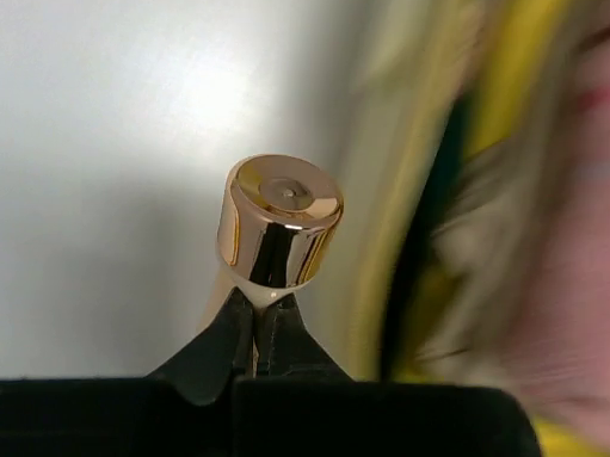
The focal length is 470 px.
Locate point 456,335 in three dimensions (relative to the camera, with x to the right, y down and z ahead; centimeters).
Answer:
(6.2, 4.4, 19.3)

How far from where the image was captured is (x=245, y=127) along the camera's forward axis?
259 millimetres

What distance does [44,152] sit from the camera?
0.761 feet

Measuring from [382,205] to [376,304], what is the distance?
0.113 feet

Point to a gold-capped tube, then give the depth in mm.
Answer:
(282, 212), 108 mm

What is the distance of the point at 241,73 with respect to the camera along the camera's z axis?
0.255 m

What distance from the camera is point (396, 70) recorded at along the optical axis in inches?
6.84

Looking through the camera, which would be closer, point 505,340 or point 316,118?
point 505,340

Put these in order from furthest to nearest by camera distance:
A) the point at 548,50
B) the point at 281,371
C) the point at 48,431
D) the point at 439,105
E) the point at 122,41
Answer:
1. the point at 122,41
2. the point at 548,50
3. the point at 439,105
4. the point at 281,371
5. the point at 48,431

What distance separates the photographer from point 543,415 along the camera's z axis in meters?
0.187

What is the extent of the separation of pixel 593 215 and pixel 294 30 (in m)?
0.175

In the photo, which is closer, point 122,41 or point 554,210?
point 554,210

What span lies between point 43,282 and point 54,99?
0.310 ft

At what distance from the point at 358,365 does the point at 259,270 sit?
0.068 meters

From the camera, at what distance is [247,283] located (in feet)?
0.385

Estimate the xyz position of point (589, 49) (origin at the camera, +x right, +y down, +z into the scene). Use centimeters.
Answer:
(10.8, -6.8, 18.5)

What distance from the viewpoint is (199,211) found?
10.18 inches

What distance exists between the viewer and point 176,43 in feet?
0.799
